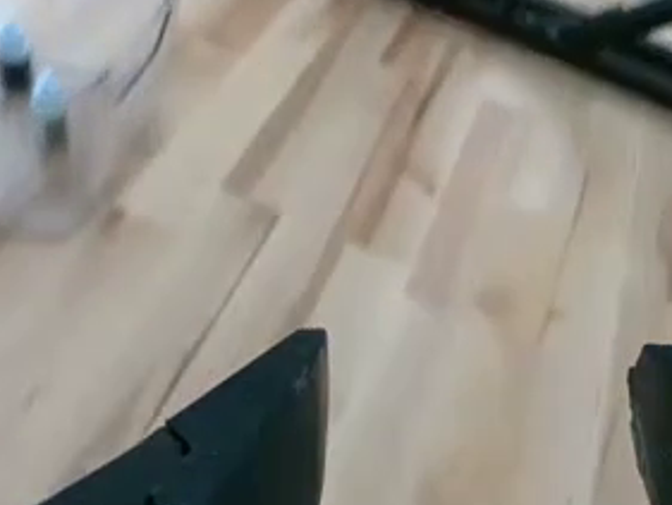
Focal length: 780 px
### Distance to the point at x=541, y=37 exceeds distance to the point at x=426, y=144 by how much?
It's 8.8 centimeters deeper.

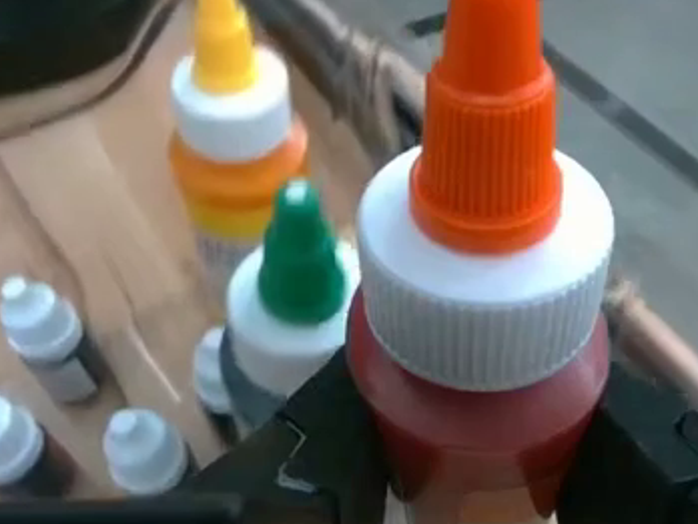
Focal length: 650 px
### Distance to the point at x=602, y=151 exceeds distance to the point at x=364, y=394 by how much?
It's 144.4 centimeters deeper.

